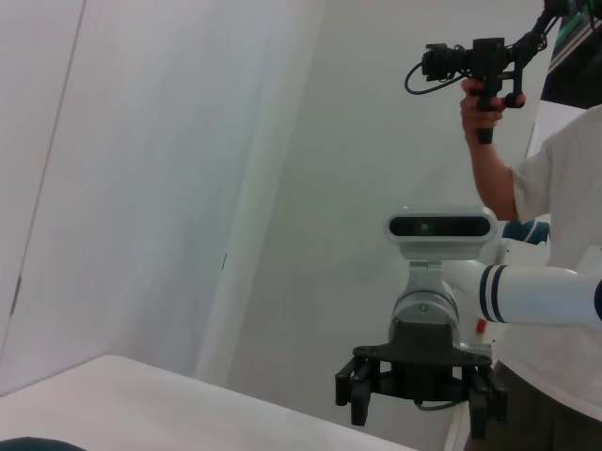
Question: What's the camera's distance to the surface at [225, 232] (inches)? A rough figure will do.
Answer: Around 50 inches.

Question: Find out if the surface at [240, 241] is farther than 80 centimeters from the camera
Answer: Yes.

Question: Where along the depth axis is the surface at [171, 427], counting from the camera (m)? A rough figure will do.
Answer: Around 0.73 meters.

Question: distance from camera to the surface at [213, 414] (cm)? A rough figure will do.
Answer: Around 80 centimeters.

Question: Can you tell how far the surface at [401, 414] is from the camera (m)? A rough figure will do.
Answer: Around 1.58 meters.

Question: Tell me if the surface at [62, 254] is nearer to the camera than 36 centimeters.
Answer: No.

